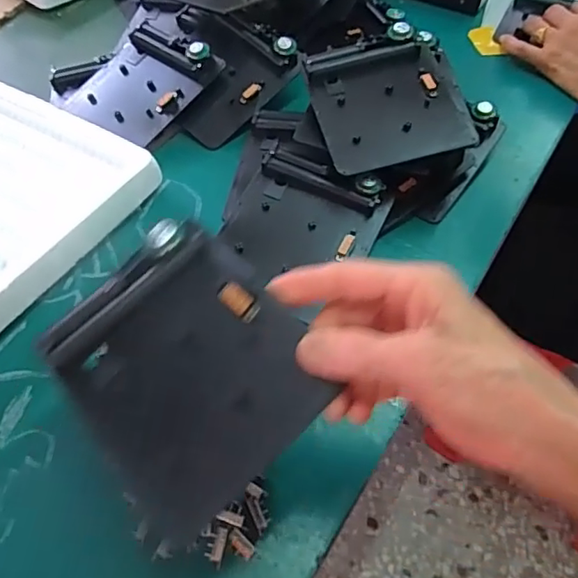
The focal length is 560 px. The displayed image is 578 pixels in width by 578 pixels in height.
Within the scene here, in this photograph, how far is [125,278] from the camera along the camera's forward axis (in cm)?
29.4

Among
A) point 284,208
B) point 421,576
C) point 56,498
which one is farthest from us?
point 421,576

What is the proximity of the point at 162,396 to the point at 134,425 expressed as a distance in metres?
0.018

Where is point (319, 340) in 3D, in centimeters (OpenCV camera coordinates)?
(1.4, 2.3, 26.2)

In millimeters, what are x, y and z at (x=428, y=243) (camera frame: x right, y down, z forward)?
(112, -38, 452)

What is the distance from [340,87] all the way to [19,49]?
1.299ft

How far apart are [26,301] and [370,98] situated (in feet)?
1.015

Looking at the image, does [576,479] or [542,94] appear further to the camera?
[542,94]

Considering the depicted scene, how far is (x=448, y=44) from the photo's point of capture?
2.066 feet

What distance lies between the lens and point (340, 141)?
433 millimetres

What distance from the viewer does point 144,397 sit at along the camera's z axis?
0.900ft

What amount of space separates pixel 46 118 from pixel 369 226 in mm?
313

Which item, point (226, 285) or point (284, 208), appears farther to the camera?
point (284, 208)

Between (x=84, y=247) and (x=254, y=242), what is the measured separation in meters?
0.127

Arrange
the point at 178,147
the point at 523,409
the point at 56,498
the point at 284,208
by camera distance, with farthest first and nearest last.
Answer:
the point at 178,147
the point at 284,208
the point at 56,498
the point at 523,409

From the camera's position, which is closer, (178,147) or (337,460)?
(337,460)

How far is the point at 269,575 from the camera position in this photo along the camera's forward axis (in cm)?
31.1

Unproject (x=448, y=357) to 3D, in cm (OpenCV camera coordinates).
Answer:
(6.5, 2.7, 23.3)

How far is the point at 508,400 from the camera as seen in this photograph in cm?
22.9

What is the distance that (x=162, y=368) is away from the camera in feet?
0.917

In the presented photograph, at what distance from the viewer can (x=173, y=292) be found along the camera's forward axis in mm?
292

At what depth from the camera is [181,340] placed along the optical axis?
28.4cm

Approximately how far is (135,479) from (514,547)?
1.013 m
